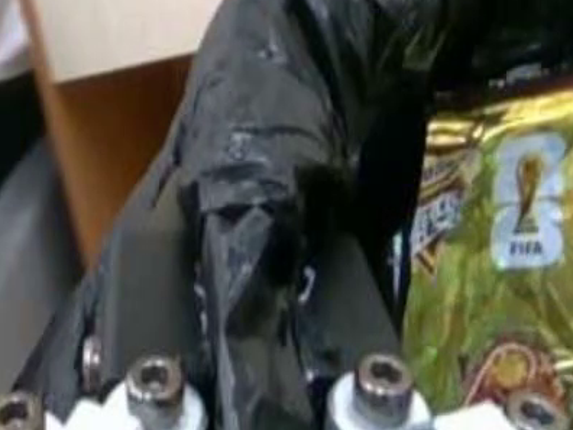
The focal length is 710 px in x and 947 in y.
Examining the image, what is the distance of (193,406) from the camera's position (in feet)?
0.313

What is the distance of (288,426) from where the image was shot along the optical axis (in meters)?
0.095

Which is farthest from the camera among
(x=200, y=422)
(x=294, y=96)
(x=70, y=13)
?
(x=70, y=13)

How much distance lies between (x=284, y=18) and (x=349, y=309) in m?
0.044

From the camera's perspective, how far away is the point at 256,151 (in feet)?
0.384

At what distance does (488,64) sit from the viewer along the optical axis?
183mm

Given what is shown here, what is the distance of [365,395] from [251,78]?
4.9 cm

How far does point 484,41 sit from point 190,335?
4.10 inches

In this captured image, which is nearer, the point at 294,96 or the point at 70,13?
the point at 294,96

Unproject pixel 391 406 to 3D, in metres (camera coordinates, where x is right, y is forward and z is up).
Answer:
(0.013, 0.096, -0.019)

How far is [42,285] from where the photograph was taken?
0.622 meters

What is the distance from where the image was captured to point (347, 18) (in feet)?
0.442

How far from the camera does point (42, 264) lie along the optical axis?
627mm

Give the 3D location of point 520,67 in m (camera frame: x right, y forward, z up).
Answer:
(0.057, 0.188, 0.028)

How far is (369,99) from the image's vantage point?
14.0 centimetres

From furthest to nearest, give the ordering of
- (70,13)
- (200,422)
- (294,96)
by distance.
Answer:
(70,13)
(294,96)
(200,422)

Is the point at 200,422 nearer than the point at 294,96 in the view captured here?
Yes

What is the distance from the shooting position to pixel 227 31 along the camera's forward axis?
0.435 feet

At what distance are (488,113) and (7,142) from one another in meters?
0.554

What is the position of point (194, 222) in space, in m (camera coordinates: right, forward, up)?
(-0.016, 0.116, -0.001)

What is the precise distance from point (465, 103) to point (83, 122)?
0.496 meters
